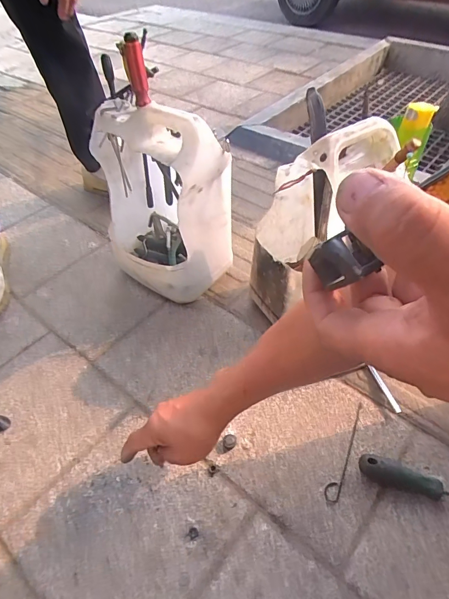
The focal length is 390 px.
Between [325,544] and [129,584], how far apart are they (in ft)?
0.832

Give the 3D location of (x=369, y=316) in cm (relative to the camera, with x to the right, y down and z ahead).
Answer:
(7.4, 0.9, 19.6)

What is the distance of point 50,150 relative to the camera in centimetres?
121.2

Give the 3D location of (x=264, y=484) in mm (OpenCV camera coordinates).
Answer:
(58, 266, 554)

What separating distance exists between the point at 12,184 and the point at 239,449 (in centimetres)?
96.9

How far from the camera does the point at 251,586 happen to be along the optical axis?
0.477 meters

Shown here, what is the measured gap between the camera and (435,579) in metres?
0.471

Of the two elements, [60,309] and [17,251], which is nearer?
[60,309]

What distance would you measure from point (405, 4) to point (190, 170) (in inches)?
97.51

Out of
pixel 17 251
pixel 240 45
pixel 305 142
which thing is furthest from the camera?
pixel 240 45

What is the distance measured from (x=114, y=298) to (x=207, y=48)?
1.634m

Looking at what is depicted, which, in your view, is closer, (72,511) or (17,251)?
(72,511)

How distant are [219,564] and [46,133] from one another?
1356mm

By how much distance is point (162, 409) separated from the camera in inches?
19.33

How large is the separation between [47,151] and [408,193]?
130.3cm

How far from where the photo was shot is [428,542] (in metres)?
0.499

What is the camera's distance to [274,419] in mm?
623

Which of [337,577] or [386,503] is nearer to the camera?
[337,577]

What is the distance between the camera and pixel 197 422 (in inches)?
18.00

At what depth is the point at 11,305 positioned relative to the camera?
797 mm

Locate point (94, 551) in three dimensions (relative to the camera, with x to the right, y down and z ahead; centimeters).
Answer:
(-17.0, 32.9, 50.4)

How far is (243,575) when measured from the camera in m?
0.484

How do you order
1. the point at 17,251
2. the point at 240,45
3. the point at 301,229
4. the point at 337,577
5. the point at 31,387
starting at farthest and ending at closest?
the point at 240,45, the point at 17,251, the point at 301,229, the point at 31,387, the point at 337,577
